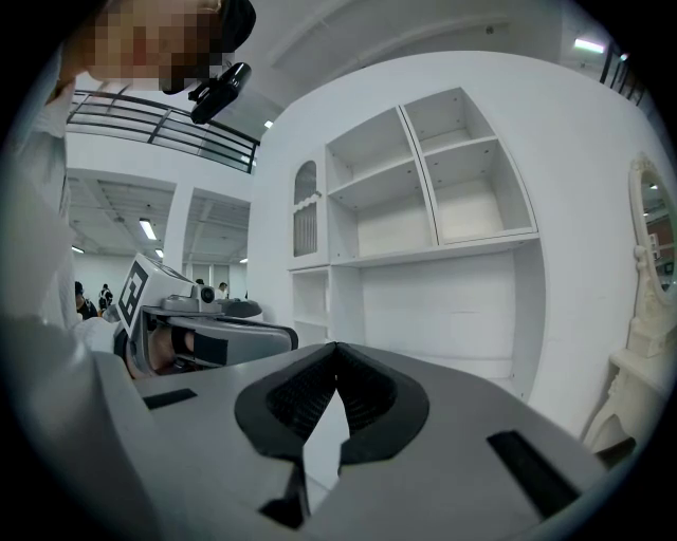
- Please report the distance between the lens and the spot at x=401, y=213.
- 71.9 cm, roughly.
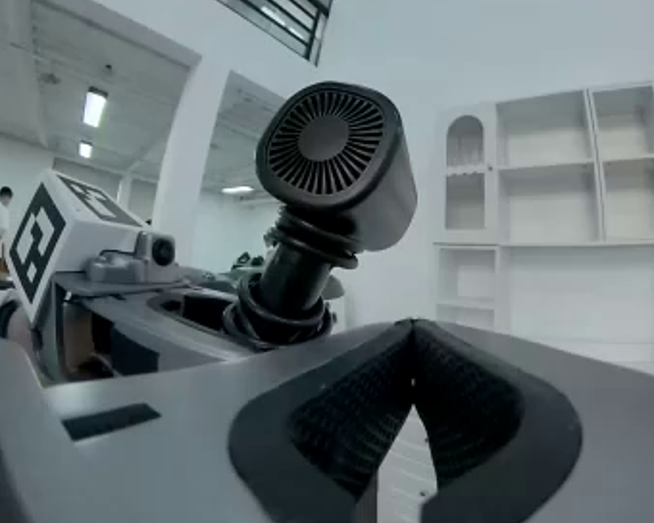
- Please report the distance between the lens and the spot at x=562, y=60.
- 88.3 cm, roughly.
